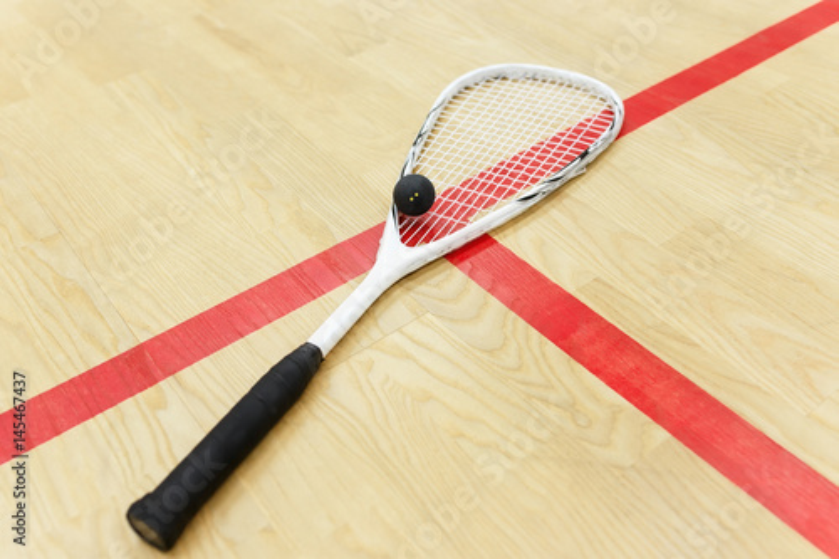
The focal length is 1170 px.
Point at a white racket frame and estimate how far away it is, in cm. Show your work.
Pixel: (427, 252)
Endpoints: (312, 343), (591, 78)
Span in the image = √((591 - 312)² + (343 - 78)²) = 385 px
Real span ≈ 35.2 cm
Depth = focal length × real span / span in the image = 1170 × 35.2 / 385 = 107.0 cm
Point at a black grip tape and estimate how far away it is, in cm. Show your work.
Pixel: (222, 450)
Endpoints: (141, 536), (317, 348)
Span in the image = √((317 - 141)² + (536 - 348)²) = 258 px
Real span ≈ 20.2 cm
Depth = focal length × real span / span in the image = 1170 × 20.2 / 258 = 91.6 cm
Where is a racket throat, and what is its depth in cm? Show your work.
Pixel: (354, 306)
Endpoints: (317, 346), (391, 267)
Span in the image = √((391 - 317)² + (346 - 267)²) = 108 px
Real span ≈ 9.6 cm
Depth = focal length × real span / span in the image = 1170 × 9.6 / 108 = 104.0 cm
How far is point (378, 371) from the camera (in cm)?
101.7
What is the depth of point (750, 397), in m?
0.991
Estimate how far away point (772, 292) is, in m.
1.074
